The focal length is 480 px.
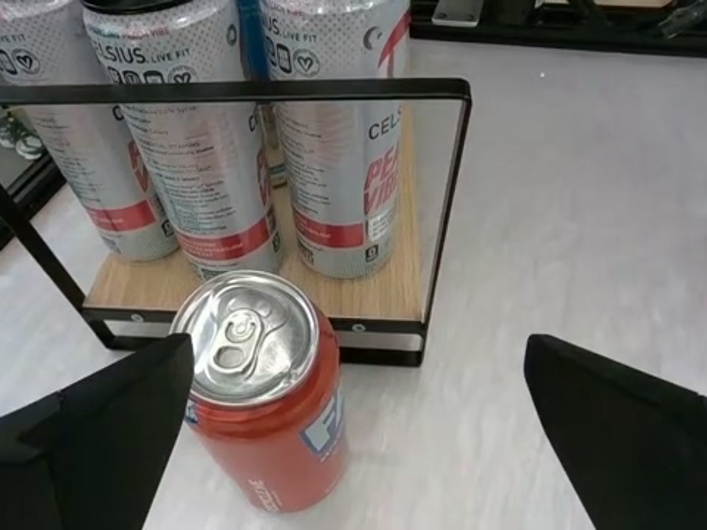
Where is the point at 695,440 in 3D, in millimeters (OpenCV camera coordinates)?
(46, 24, 67)

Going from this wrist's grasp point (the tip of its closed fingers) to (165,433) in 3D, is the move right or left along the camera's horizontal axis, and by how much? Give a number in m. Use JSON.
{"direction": "left", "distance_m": 0.037}

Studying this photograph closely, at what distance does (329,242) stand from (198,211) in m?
0.07

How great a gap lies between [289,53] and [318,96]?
3.4 cm

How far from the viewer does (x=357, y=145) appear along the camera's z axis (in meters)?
0.20

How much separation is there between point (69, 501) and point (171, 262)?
235 millimetres

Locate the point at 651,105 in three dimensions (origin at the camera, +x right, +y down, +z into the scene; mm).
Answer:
(269, -145, 456)

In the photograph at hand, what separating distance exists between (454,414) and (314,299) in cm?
10.1

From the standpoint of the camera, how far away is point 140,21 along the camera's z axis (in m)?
0.15

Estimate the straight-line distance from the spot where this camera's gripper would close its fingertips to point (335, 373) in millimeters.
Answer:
63

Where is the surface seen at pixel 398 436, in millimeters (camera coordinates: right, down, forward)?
(24, 94, 262)

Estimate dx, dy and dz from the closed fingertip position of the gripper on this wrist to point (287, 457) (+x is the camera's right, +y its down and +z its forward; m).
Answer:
(-0.024, 0.050, 0.062)

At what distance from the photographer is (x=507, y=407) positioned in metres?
0.27

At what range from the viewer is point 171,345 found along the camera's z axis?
94 millimetres

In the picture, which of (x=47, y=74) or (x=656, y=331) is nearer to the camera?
(x=47, y=74)

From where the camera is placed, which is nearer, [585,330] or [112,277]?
[112,277]

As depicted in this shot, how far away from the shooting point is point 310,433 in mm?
167

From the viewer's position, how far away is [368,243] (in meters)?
0.25

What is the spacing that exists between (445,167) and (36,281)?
335mm

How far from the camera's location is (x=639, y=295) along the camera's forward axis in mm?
321

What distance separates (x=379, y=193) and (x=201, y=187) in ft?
0.27

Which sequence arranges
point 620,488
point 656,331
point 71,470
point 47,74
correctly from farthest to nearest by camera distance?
point 656,331, point 47,74, point 620,488, point 71,470

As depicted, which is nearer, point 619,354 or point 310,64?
point 310,64

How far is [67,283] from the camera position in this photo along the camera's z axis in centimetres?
24.9

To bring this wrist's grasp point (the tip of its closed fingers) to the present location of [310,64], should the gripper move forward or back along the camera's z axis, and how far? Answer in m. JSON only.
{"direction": "forward", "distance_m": 0.063}

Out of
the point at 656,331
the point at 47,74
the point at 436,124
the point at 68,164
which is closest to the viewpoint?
the point at 47,74

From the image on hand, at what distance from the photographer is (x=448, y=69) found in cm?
50.8
